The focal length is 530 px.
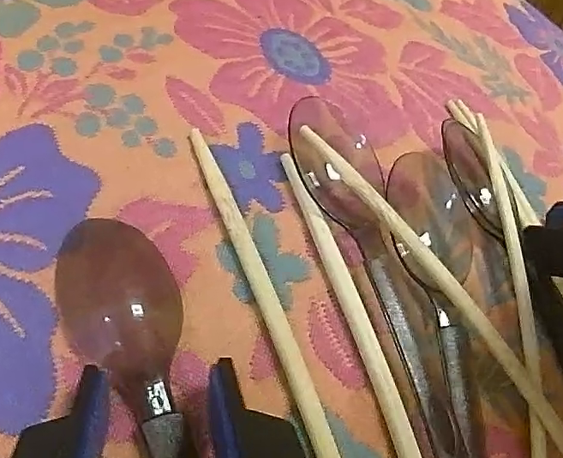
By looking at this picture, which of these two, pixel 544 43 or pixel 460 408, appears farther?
pixel 544 43

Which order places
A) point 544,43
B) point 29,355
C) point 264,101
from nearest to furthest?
point 29,355 → point 264,101 → point 544,43

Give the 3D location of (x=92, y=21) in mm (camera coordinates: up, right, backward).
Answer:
(90, -76, -202)

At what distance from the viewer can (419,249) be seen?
0.168m

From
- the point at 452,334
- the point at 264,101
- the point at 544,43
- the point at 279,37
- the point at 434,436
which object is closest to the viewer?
the point at 434,436

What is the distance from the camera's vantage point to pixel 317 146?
0.591 feet

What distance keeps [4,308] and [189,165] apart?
77 millimetres

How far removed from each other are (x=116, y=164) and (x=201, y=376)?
7.4 cm

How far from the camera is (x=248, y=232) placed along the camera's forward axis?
0.166m

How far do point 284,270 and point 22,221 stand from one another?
0.265 feet

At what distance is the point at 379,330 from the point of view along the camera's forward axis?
0.527 ft

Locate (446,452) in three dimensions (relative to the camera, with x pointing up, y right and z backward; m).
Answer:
(-0.064, 0.052, -0.143)

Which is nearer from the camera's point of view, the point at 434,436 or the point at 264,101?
the point at 434,436

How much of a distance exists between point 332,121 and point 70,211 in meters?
0.108

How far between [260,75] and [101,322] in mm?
127

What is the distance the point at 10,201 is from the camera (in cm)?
14.4

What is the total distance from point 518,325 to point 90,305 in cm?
15.0

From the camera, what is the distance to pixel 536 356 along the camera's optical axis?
0.170m

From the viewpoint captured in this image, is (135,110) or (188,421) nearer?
(188,421)

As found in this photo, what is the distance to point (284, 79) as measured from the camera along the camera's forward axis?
0.214m

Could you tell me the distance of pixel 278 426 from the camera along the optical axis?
0.095 m

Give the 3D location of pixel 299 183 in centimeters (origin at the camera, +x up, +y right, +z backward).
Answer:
(1.5, 0.6, -17.9)

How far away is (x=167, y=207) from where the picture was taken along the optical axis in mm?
161
